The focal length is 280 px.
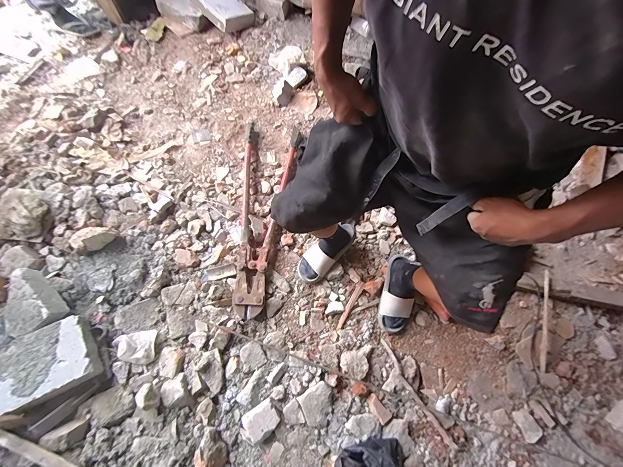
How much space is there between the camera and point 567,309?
3.409 feet

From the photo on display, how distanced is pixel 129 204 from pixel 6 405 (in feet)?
2.26

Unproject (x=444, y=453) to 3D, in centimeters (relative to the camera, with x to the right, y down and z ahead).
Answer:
(39.6, 65.6, 82.8)

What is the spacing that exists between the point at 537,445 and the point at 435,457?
332 mm

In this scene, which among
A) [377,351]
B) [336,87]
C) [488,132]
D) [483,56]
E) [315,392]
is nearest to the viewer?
[483,56]

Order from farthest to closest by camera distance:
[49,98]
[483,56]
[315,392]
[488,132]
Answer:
[49,98] > [315,392] > [488,132] > [483,56]

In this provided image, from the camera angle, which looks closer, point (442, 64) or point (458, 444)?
point (442, 64)

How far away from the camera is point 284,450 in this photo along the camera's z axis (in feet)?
2.65

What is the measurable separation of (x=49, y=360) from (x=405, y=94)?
114.9cm

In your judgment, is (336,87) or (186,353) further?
(186,353)

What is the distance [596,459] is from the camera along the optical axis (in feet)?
2.77

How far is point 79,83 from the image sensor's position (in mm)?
1405

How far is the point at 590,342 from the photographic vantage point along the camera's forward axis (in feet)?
3.24

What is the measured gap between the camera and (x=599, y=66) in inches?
6.60

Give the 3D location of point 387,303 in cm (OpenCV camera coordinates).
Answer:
(26.5, 24.5, 96.7)

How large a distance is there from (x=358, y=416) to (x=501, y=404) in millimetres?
480

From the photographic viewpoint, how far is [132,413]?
0.85 meters

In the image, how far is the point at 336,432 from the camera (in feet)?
2.71

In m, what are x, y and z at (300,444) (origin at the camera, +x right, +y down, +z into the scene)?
(-0.032, 0.621, 0.814)

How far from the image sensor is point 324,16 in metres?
0.39

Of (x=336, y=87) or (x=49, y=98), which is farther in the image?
(x=49, y=98)

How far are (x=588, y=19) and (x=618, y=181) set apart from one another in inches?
10.95

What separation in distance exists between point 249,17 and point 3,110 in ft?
4.39
